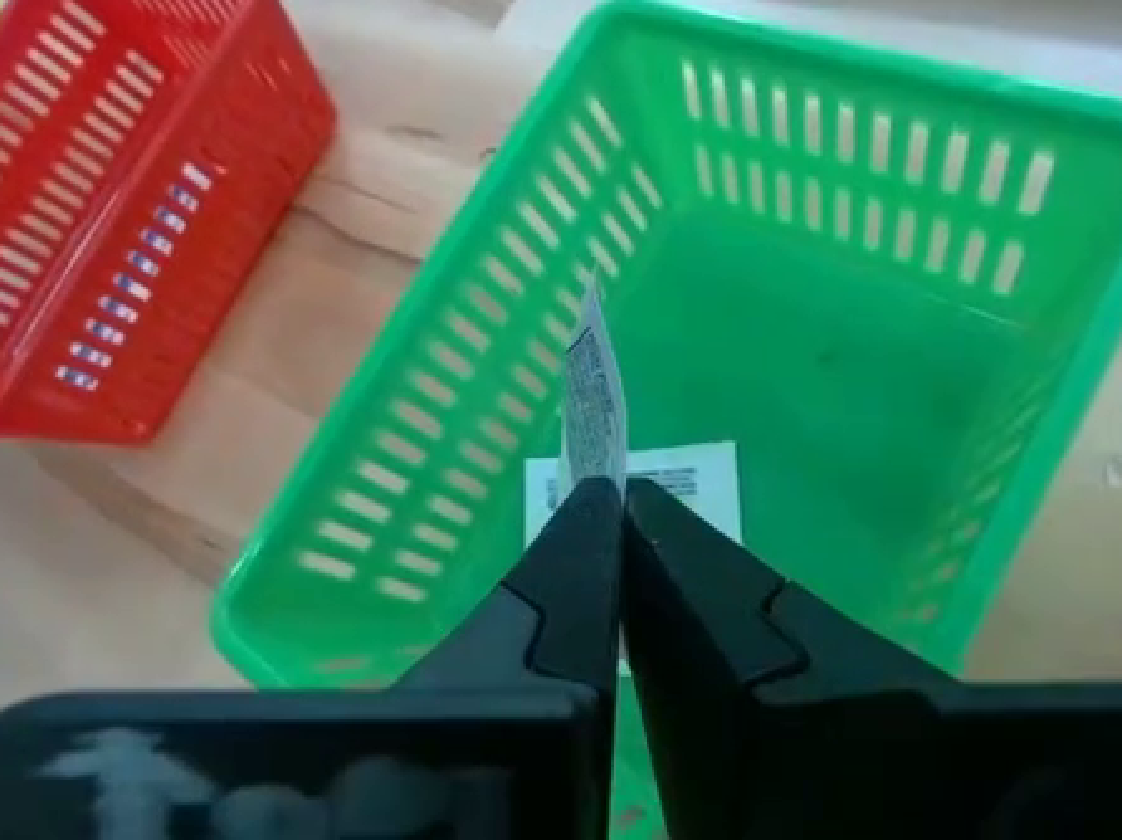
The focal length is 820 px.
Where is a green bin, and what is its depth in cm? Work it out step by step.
Position in the image: (939, 187)
Opposite edges: (427, 254), (1017, 546)
Size in the image = sqrt((1017 - 427)^2 + (546 - 254)^2) = 658 px
Physical size: about 11.3 cm
Distance = focal length * physical size / size in the image = 820 * 11.3 / 658 = 14.1 cm
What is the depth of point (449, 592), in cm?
19.2
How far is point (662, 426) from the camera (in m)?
0.191
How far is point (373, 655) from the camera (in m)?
0.169
